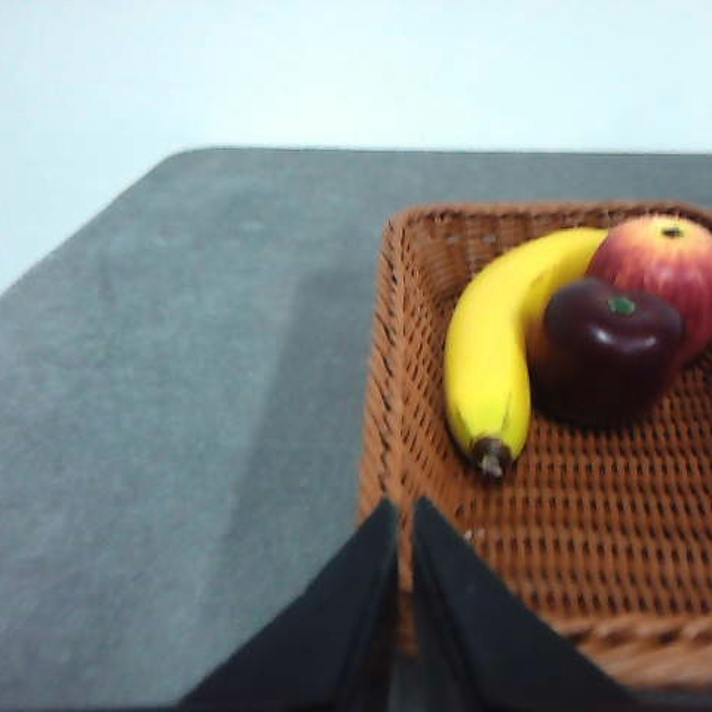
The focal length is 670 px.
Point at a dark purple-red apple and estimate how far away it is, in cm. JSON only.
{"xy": [605, 349], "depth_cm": 26.6}
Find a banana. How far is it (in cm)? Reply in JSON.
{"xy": [491, 349], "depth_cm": 28.6}
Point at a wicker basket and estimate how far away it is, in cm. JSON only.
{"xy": [662, 580], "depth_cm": 23.7}
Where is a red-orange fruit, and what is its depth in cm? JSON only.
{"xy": [669, 267], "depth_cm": 30.3}
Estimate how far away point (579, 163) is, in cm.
65.9
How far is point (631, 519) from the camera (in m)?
0.258
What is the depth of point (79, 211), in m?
0.742
